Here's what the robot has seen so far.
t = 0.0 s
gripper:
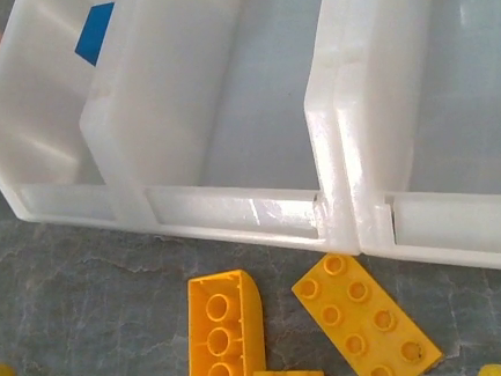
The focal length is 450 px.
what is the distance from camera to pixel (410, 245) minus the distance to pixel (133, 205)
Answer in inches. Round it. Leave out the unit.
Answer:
-3
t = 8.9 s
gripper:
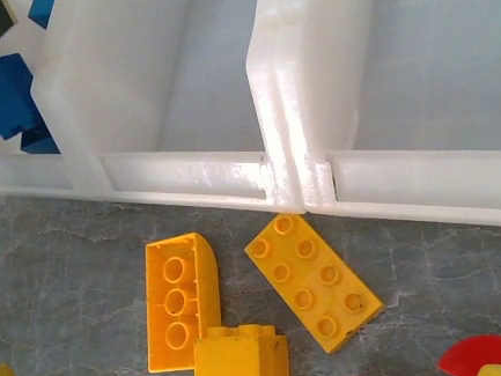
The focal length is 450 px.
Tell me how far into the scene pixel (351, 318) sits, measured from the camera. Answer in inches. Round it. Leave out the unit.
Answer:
7
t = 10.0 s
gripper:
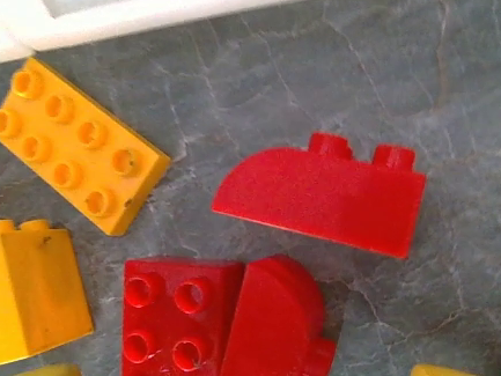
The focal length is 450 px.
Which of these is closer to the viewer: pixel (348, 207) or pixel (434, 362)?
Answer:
pixel (348, 207)
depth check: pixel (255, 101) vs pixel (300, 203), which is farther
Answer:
pixel (255, 101)
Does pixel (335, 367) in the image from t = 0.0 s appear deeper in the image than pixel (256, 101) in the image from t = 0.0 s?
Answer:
no
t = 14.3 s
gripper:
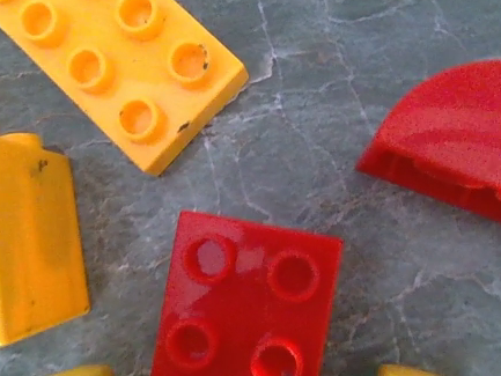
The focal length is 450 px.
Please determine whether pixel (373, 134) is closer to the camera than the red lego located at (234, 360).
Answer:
no
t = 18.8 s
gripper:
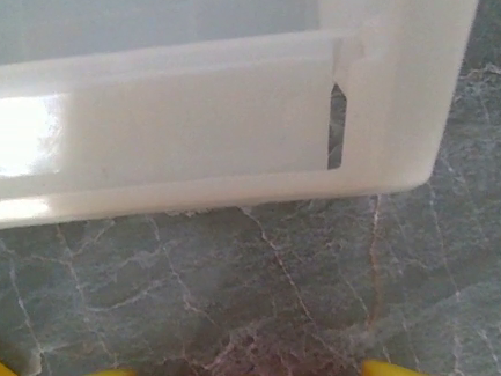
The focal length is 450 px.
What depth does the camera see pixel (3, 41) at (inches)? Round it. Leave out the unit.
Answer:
4
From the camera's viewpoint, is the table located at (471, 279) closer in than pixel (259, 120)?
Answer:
no
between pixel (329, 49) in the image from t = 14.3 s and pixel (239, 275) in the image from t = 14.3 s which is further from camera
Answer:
pixel (329, 49) in the image from t = 14.3 s
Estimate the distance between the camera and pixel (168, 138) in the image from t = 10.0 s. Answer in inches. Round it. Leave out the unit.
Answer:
6
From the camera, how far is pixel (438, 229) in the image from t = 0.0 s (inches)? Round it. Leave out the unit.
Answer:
6
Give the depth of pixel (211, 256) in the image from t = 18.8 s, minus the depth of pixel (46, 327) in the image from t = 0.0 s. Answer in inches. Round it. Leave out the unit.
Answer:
-8
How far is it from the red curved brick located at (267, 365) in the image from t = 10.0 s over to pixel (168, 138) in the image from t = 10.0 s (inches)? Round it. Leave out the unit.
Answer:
3
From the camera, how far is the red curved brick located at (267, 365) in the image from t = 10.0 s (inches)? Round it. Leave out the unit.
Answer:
4
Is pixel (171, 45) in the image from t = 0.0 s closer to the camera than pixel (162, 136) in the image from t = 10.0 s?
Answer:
no
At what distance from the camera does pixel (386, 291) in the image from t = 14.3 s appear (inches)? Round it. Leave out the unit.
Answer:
4
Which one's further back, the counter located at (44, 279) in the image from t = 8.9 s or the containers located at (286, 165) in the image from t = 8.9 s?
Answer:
counter
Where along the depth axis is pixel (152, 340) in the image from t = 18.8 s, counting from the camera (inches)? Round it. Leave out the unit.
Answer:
4
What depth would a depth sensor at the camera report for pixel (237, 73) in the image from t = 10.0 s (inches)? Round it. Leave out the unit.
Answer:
6
